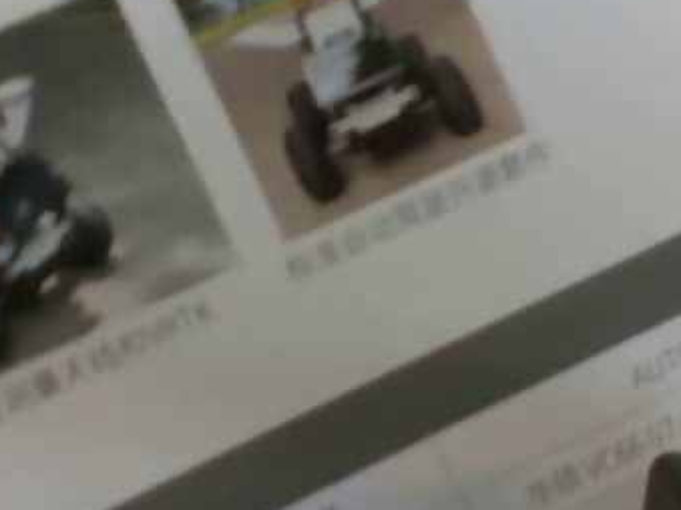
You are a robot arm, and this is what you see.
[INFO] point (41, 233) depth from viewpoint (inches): 4
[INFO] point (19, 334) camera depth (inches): 4
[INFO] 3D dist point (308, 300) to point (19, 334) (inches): 1
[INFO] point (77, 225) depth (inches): 5
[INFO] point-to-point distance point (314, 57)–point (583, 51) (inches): 1
